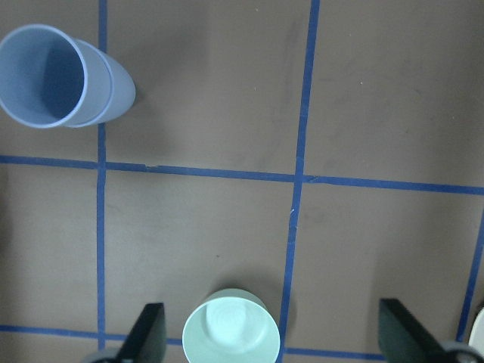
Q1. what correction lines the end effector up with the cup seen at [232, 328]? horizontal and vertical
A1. left: 29 mm / down: 164 mm

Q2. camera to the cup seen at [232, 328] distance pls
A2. about 461 mm

